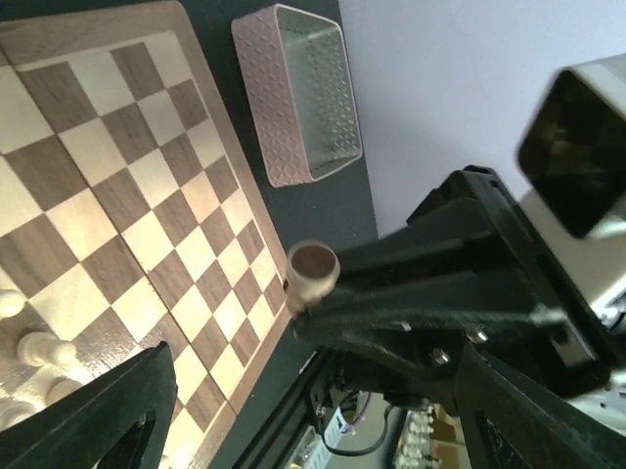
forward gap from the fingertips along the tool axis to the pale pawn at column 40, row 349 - 59 mm
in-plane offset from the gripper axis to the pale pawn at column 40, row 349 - 125 mm left / 49 mm down
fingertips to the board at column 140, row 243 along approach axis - 136 mm
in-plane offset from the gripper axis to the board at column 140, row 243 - 110 mm left / 34 mm down
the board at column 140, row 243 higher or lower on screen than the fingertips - higher
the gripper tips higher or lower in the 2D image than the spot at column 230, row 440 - higher
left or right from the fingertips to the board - left
